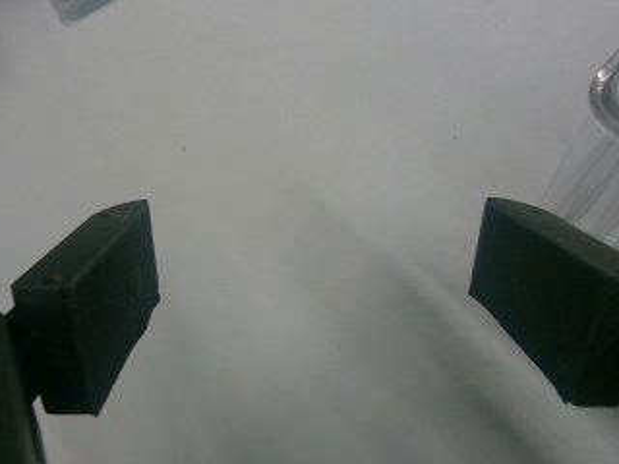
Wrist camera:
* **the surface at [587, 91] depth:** 6 in
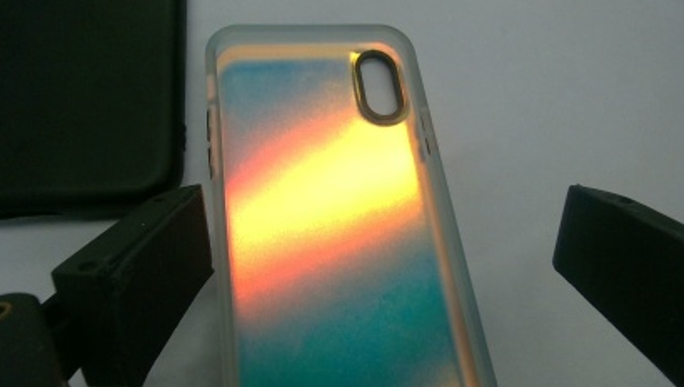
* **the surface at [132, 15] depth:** 5 in
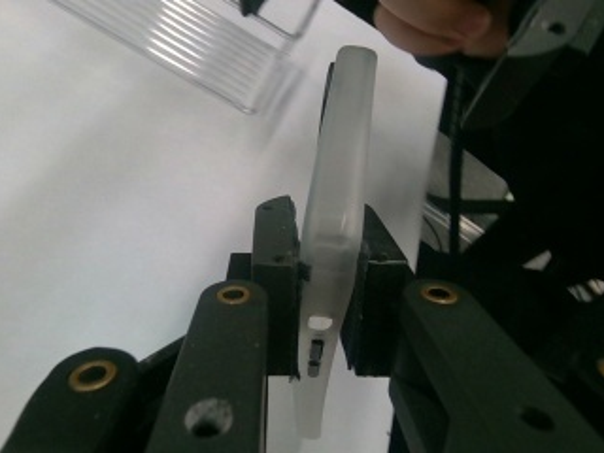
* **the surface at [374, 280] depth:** 3 in
